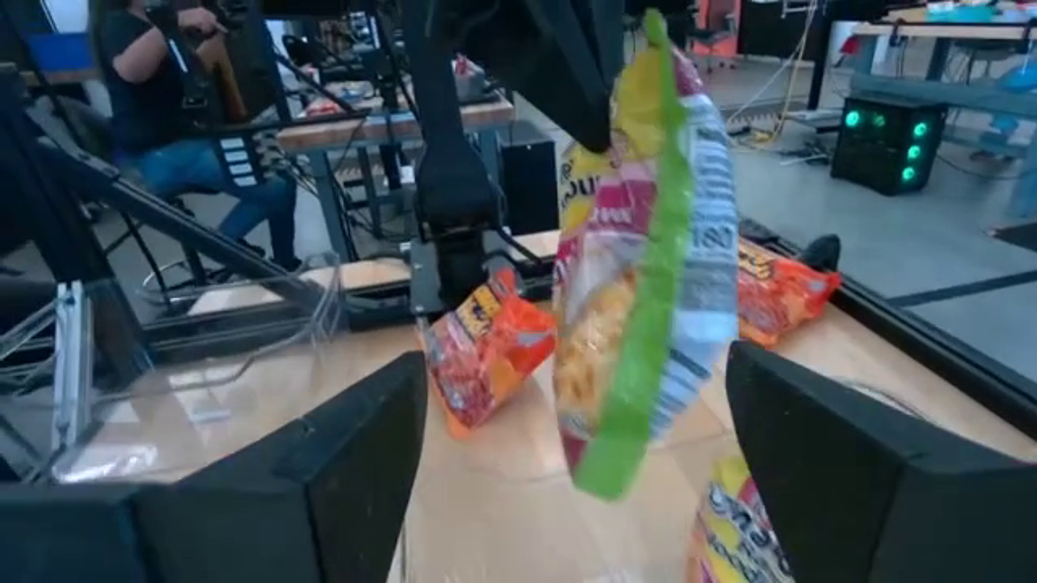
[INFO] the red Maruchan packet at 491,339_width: 110 millimetres
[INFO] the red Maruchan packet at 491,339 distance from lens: 437 millimetres
